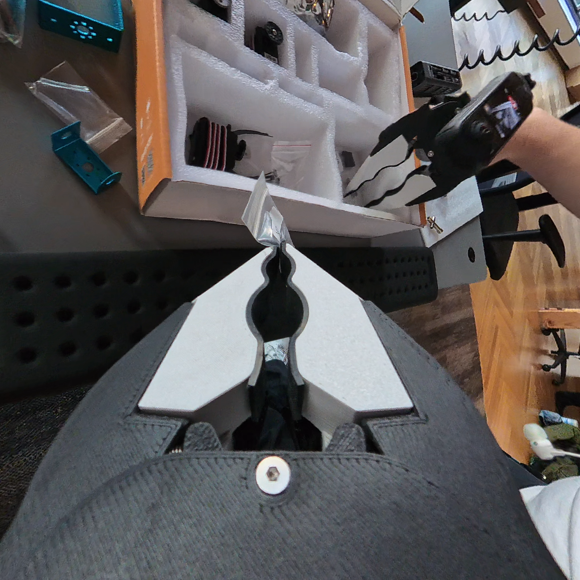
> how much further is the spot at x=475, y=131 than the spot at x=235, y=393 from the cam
About 5.8 inches.
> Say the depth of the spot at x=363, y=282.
It's 15.7 inches away.
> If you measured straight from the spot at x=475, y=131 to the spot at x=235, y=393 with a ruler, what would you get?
Roughly 10.1 inches.
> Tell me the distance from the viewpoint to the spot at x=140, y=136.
9.1 inches or so.
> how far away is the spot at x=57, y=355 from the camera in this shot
Roughly 7.7 inches.
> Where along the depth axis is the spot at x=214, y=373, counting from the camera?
I'd say 2.9 inches.
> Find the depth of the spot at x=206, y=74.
9.0 inches, roughly.
